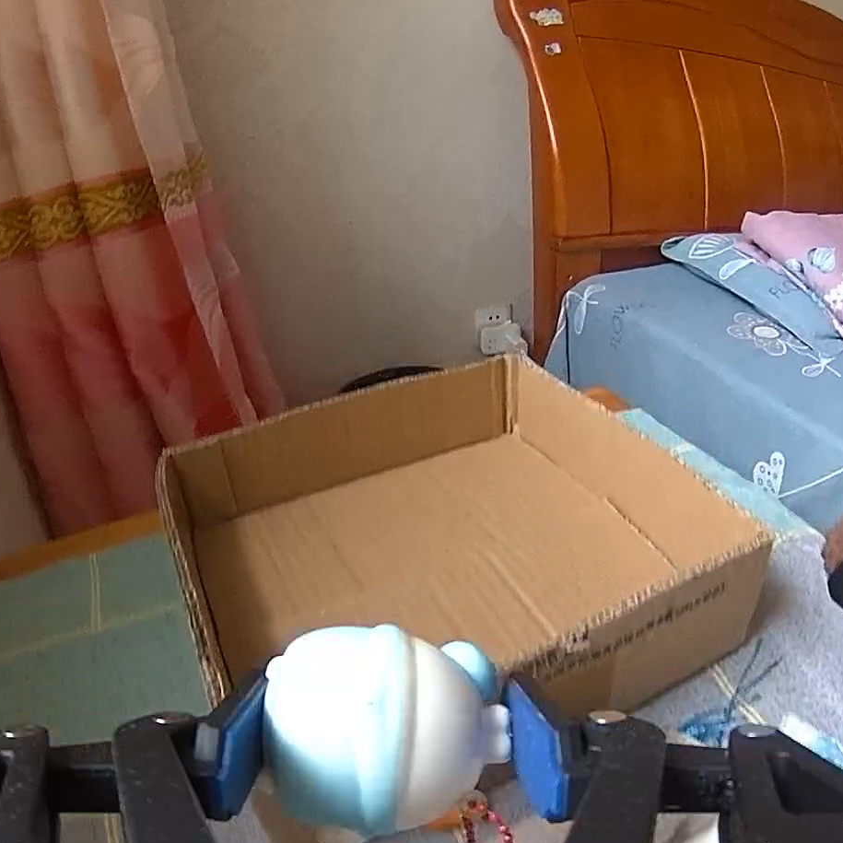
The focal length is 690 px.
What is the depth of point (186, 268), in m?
0.766
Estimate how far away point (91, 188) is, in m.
0.651
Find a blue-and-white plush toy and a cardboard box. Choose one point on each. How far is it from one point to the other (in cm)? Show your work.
Blue-and-white plush toy: pixel (372, 743), depth ≈ 11.8 cm
Cardboard box: pixel (676, 633), depth ≈ 27.8 cm
Gap in the image plane ≈ 12.8 cm
Depth gap = 27.8 - 11.8 = 16.0 cm
Distance = sqrt(gap in the image plane^2 + depth gap^2) = sqrt(12.8^2 + 16.0^2) = 20.5 cm
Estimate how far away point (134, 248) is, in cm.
71.1
